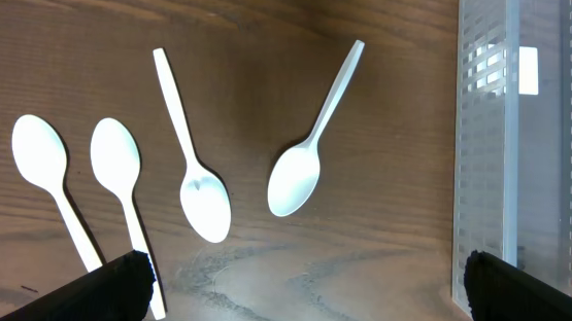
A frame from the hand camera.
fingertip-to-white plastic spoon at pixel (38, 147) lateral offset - 22cm left
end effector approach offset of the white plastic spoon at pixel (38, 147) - 17cm
